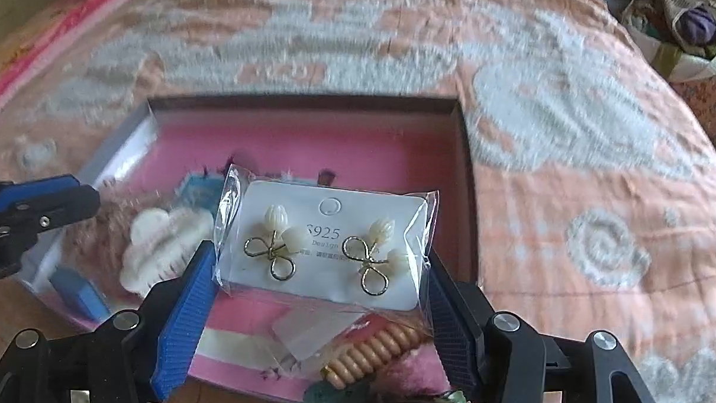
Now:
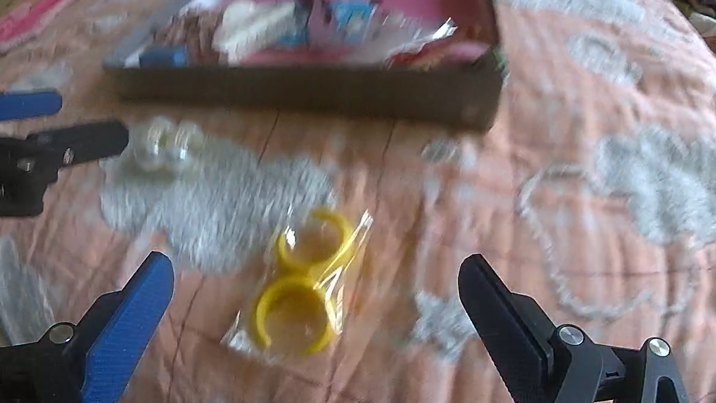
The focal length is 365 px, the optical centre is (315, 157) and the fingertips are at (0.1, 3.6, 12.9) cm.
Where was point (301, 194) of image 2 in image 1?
out of view
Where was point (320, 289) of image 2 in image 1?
out of view
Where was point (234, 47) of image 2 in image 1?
[144, 290]
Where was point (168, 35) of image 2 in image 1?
[77, 243]
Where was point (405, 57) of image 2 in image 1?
[352, 334]
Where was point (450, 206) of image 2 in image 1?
out of view
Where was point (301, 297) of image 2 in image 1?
out of view
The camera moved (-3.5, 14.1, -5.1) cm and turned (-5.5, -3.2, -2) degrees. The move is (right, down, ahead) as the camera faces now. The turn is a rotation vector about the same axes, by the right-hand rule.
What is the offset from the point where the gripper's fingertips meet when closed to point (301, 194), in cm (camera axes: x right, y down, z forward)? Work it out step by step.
Match in image 1: out of view, so can't triangulate
Depth by eye: about 19.9 cm
Right of the camera = (x - centre x) * depth / focal length = (301 - 315) * 19.9 / 365 = -0.8 cm
Down from the camera = (y - centre y) * depth / focal length = (194 - 157) * 19.9 / 365 = 2.0 cm
Offset = (right, down, depth) - fingertips = (-0.8, 2.0, 19.9) - (0.1, 3.6, 12.9) = (-0.9, -1.6, 7.0) cm
Between the fingers? no
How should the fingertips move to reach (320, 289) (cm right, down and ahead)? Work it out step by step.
Match in image 1: out of view, so can't triangulate
Depth by eye: about 15.0 cm
Right of the camera: about 0.2 cm
Down from the camera: about 5.7 cm
Offset = (right, down, depth) - fingertips = (0.2, 5.7, 15.0) - (0.1, 3.6, 12.9) = (0.1, 2.1, 2.1) cm
Between the fingers? no
